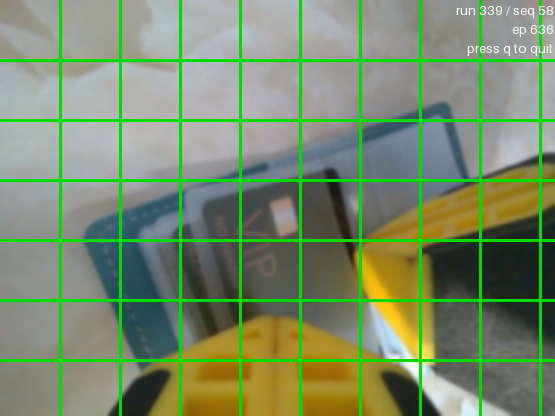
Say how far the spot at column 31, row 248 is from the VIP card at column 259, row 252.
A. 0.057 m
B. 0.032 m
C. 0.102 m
A
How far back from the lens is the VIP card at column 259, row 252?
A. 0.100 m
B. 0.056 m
A
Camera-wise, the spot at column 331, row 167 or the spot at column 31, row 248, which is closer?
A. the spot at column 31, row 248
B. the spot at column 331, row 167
A
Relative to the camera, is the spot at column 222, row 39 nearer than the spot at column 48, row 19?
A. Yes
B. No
B
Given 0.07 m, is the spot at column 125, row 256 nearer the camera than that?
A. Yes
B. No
B
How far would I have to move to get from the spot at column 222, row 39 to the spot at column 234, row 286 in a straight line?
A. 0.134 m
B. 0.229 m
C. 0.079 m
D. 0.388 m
C
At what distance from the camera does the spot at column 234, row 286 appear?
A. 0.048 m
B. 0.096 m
B
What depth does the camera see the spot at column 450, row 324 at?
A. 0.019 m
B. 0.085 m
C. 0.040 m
B
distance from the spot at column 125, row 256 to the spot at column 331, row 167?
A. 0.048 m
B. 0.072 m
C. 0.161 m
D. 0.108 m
B
